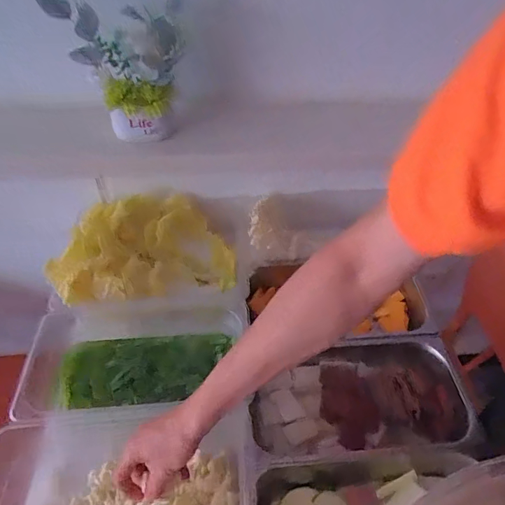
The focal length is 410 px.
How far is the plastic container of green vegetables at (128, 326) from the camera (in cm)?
63.6
